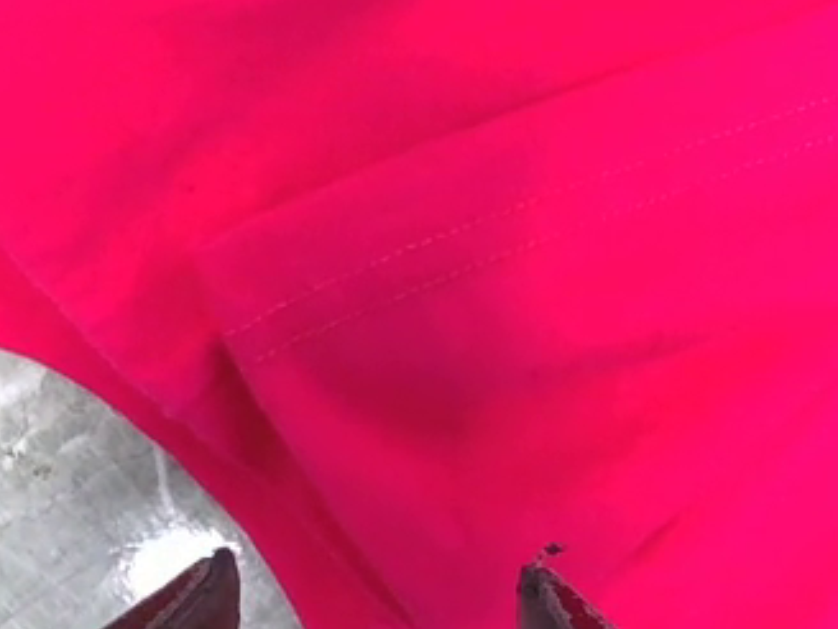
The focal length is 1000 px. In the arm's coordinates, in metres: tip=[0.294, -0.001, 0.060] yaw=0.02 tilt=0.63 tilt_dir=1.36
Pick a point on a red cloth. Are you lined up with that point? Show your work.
Red cloth: at (729, 223)
Where the gripper would land if lowered vertically: (353, 514)
Offset right in the image ≈ 0.066 m
Offset up in the image ≈ 0.053 m
Image right, in the arm's axes = (cos(yaw), sin(yaw)) = (cos(0.02), sin(0.02)) = (1.000, 0.020)
Image up, in the arm's axes = (-sin(yaw), cos(yaw)) = (-0.020, 1.000)
Move = offset right · image right + offset up · image up = 0.066 · (1.000, 0.020) + 0.053 · (-0.020, 1.000) = (0.065, 0.054) m
Target = tip + move = (0.294, -0.001) + (0.065, 0.054) = (0.359, 0.053) m
Distance to move = √(0.065² + 0.054²) = 0.085 m
Lined up (within 0.02 m)? 0.085 ≥ 0.02, so no
